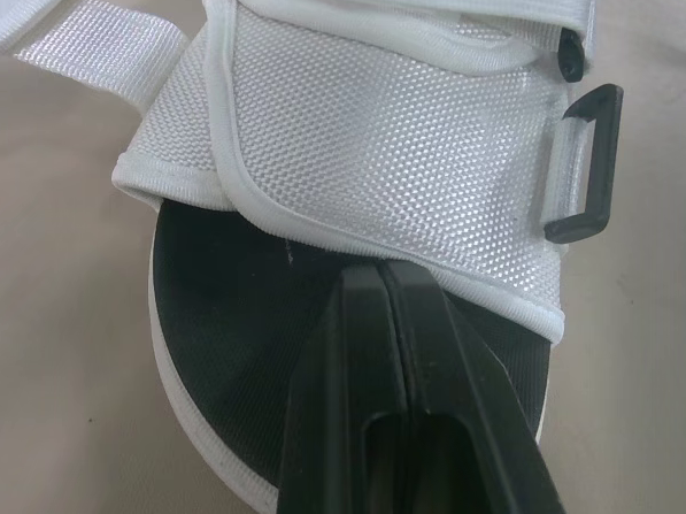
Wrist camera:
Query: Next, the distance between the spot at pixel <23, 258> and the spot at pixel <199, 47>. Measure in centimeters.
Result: 7.5 cm.
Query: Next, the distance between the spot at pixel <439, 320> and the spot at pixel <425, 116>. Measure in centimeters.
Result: 5.4 cm.
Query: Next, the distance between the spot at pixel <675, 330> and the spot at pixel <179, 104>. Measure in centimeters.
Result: 14.7 cm.
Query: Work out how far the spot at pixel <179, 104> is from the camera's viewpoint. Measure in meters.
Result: 0.112 m.
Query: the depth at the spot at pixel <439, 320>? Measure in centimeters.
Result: 6.6 cm.
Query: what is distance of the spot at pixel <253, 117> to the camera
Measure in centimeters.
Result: 10.1 cm.
